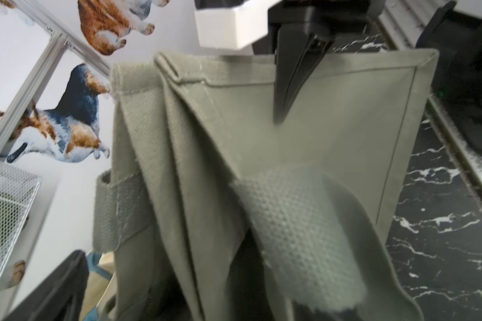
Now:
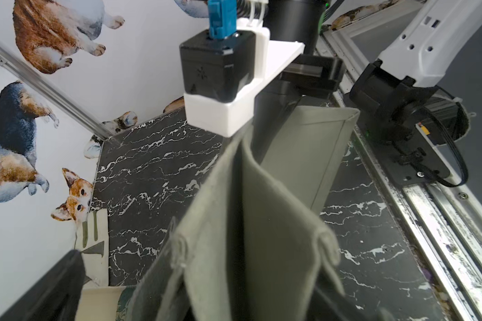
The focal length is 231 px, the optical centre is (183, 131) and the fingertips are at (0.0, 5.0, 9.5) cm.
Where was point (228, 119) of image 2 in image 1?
[236, 26]
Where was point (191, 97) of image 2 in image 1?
[201, 12]
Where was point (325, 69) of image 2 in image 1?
out of view
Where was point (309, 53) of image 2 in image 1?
out of view
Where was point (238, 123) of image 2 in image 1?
[249, 35]
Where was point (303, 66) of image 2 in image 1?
out of view
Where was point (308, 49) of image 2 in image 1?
out of view
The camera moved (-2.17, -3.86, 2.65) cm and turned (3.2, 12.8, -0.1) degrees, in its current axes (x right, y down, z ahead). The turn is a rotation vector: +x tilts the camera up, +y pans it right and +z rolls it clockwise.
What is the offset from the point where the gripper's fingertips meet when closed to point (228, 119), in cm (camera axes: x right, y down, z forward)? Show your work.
Match in image 1: (236, 26)
Lens distortion: small, but non-square pixels can throw off triangulation
Depth by eye ≈ 11.9 cm
Right of the camera = (x - centre x) · depth / focal length = (228 - 183) · 11.9 / 231 = 2.3 cm
Down from the camera = (y - centre y) · depth / focal length = (119 - 131) · 11.9 / 231 = -0.6 cm
From the fingertips = (right, down, depth) - fingertips = (2.3, -0.6, 11.9) - (0.0, 5.0, 9.5) = (2.3, -5.6, 2.4) cm
If I closed now, would that point be between the fingertips? no
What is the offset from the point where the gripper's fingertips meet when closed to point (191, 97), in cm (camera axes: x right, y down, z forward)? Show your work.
Match in image 1: (201, 12)
Lens distortion: small, but non-square pixels can throw off triangulation
Depth by eye ≈ 12.7 cm
Right of the camera = (x - centre x) · depth / focal length = (191 - 183) · 12.7 / 231 = 0.4 cm
Down from the camera = (y - centre y) · depth / focal length = (97 - 131) · 12.7 / 231 = -1.9 cm
From the fingertips = (right, down, depth) - fingertips = (0.4, -1.9, 12.7) - (0.0, 5.0, 9.5) = (0.4, -6.9, 3.2) cm
If I closed now, would that point be between the fingertips? no
